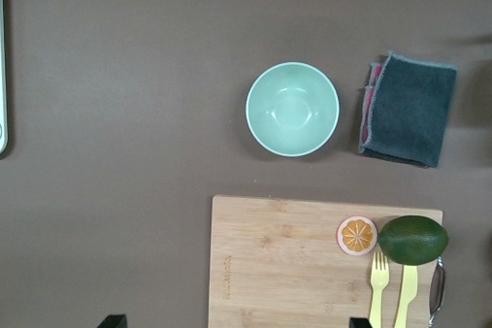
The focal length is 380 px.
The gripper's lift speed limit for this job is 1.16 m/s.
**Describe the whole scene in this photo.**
A light wooden board lies on a grey-brown surface, holding an orange citrus slice, a dark green avocado-like fruit, and a pale yellow fork and knife. Above the board are an empty mint-green bowl and a folded dark grey-blue cloth. Part of a pale object shows at the upper left edge.

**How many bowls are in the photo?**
One

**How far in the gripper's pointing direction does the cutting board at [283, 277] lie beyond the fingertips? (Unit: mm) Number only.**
376

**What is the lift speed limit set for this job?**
1.16 m/s

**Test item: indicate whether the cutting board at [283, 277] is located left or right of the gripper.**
right

